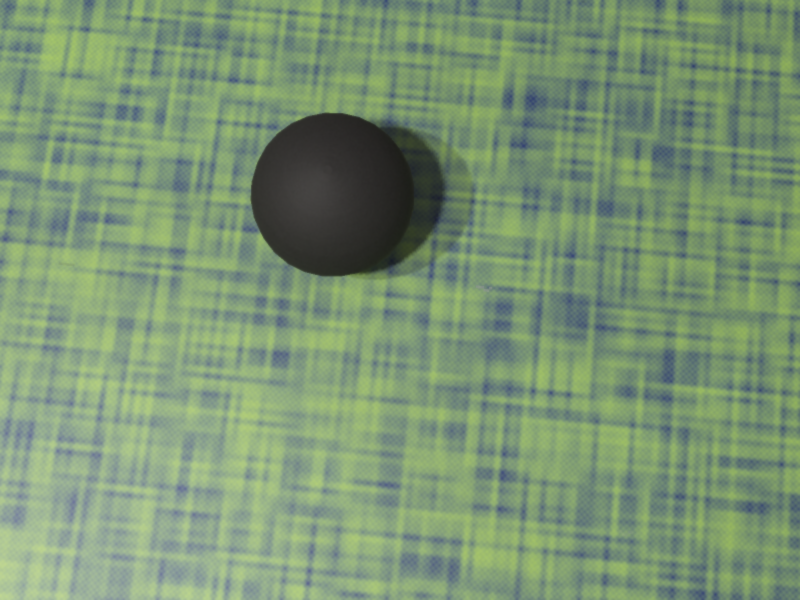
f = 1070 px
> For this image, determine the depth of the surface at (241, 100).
roughly 0.274 metres
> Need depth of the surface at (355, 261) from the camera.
roughly 0.240 metres
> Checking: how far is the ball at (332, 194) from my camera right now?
roughly 0.230 metres
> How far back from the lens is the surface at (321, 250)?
roughly 0.236 metres
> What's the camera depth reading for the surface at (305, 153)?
roughly 0.232 metres
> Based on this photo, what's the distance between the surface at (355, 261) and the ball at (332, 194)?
roughly 0.018 metres
